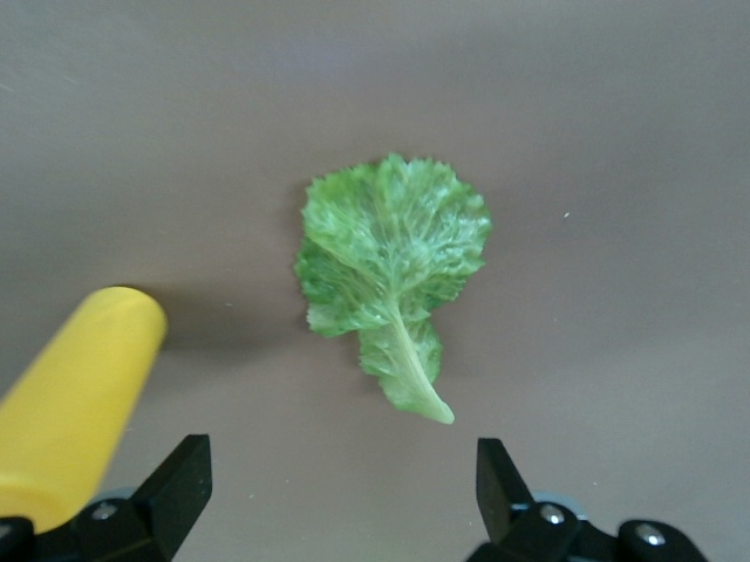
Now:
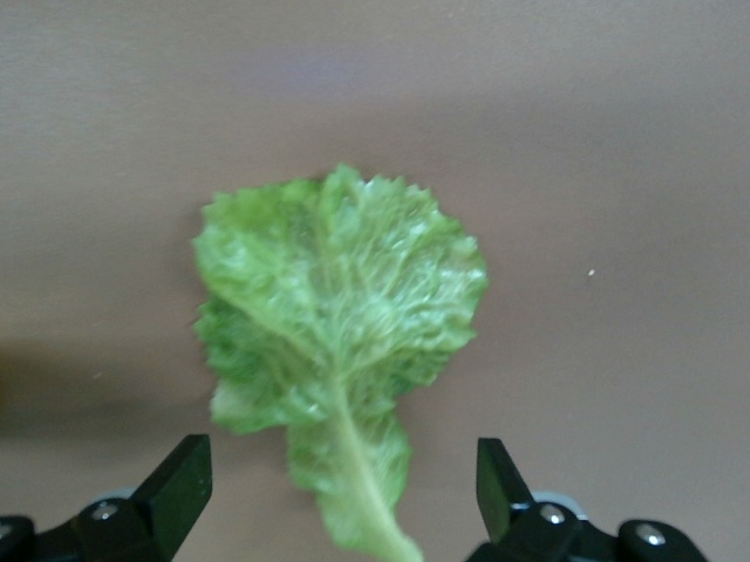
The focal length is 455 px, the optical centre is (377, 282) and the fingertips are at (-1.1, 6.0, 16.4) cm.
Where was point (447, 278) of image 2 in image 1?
[463, 224]
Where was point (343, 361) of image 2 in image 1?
[397, 284]
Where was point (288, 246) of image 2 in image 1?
[356, 209]
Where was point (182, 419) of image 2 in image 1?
[286, 331]
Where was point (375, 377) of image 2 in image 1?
[416, 296]
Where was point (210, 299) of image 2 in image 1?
[303, 248]
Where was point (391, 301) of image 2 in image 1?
[427, 242]
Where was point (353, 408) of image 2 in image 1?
[403, 317]
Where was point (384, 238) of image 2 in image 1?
[420, 200]
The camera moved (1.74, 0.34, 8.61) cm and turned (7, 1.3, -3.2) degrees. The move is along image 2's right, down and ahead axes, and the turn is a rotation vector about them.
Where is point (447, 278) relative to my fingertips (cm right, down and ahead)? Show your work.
Match in image 1: (463, 224)
Lens distortion: small
Corrected for the turn = (463, 224) rotated by (-7, -1.3, 3.2) degrees = (453, 285)
Parallax in y = 285 - 278 = 7 px, too small to triangulate
Depth by eye: about 18.1 cm
Right of the camera = (x - centre x) * depth / focal length = (447 - 377) * 18.1 / 455 = 2.8 cm
Down from the camera = (y - centre y) * depth / focal length = (278 - 282) * 18.1 / 455 = -0.2 cm
From the fingertips = (right, down, depth) - fingertips = (2.8, -0.2, 18.1) - (-1.1, 6.0, 16.4) = (3.9, -6.2, 1.7) cm
Between the fingers? no
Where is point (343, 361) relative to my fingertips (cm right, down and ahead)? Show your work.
Match in image 1: (397, 284)
Lens distortion: small
Corrected for the turn = (397, 284) rotated by (-7, -1.3, 3.2) degrees = (385, 341)
Parallax in x = 385 - 343 = 42 px
Pixels from centre = 385 - 377 = 8 px
Depth = (focal length * move right - pixels from centre * move ahead) / parallax = (455 * 1.74 - 8 * 8.61) / 42 = (791.7 - 68.88) / 42 = 722.82 / 42 = 17.2 cm
Right of the camera = (x - centre x) * depth / focal length = (343 - 377) * 17.2 / 455 = -1.3 cm
Down from the camera = (y - centre y) * depth / focal length = (361 - 282) * 17.2 / 455 = 3.0 cm
From the fingertips = (right, down, depth) - fingertips = (-1.3, 3.0, 17.2) - (-1.1, 6.0, 16.4) = (-0.2, -3.0, 0.8) cm
Between the fingers? no
